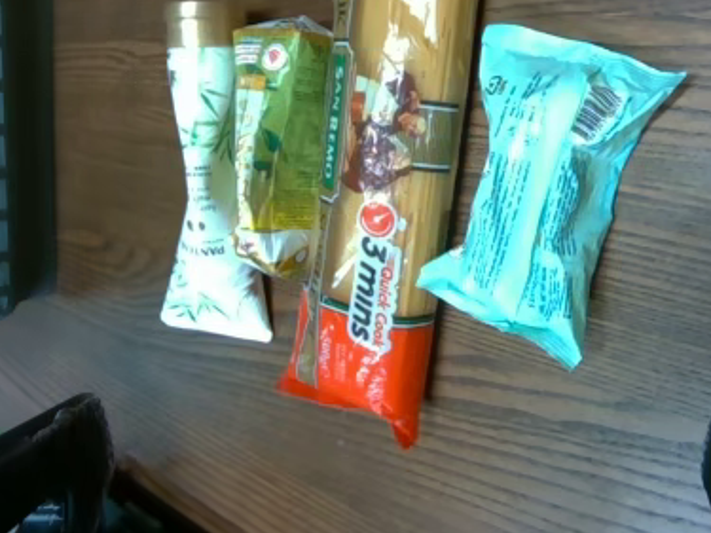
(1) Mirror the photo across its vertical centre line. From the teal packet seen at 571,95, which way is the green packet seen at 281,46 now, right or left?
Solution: Right
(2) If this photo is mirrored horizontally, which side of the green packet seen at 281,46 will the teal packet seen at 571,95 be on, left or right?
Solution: Left
